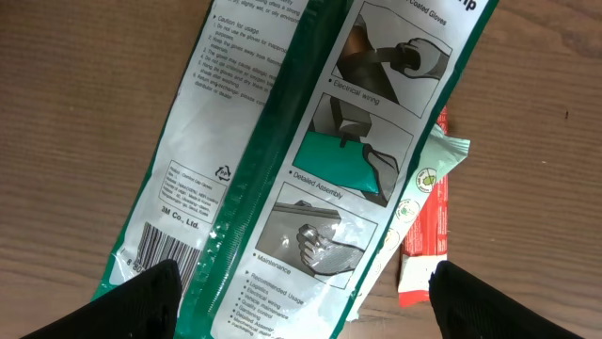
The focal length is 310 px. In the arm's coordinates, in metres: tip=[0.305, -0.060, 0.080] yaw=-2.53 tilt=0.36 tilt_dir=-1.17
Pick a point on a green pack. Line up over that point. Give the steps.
Green pack: at (328, 122)
Where the gripper would land: (292, 225)
Error right in the picture ≈ 0.017 m
Error up in the picture ≈ 0.052 m
Picture right, in the arm's axes = (cos(yaw), sin(yaw)) = (cos(-2.53), sin(-2.53)) = (-0.819, -0.574)
Picture up, in the arm's axes = (-sin(yaw), cos(yaw)) = (0.574, -0.819)
Move = error right × picture right + error up × picture up = 0.017 × (-0.819, -0.574) + 0.052 × (0.574, -0.819) = (0.016, -0.052) m
Target = tip + move = (0.305, -0.060) + (0.016, -0.052) = (0.321, -0.112) m
Length of the move = √(0.016² + (-0.052)²) = 0.054 m
Lined up before moving (within 0.02 m)? 0.054 ≥ 0.02, so no
